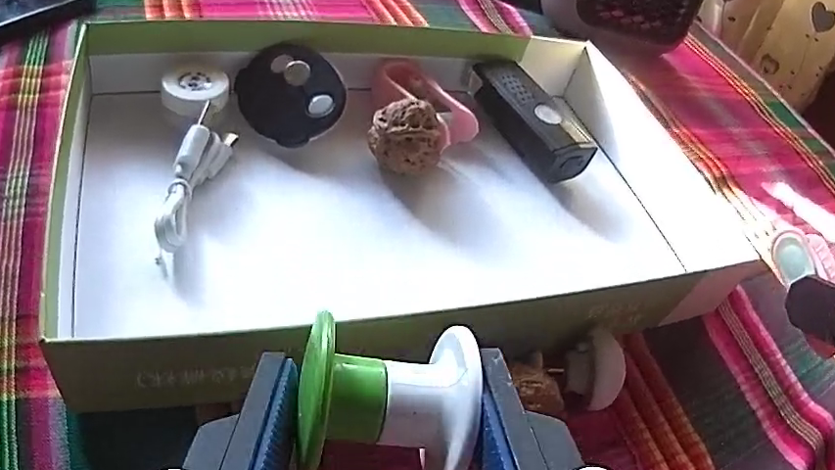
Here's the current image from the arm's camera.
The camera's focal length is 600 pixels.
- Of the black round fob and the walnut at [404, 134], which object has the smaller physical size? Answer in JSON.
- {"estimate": "walnut"}
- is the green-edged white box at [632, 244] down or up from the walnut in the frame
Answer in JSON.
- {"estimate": "down"}
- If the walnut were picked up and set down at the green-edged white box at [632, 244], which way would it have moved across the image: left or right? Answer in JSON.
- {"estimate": "right"}
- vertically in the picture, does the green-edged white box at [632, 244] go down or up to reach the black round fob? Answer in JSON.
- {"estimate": "up"}
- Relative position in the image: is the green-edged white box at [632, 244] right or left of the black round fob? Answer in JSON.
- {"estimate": "right"}
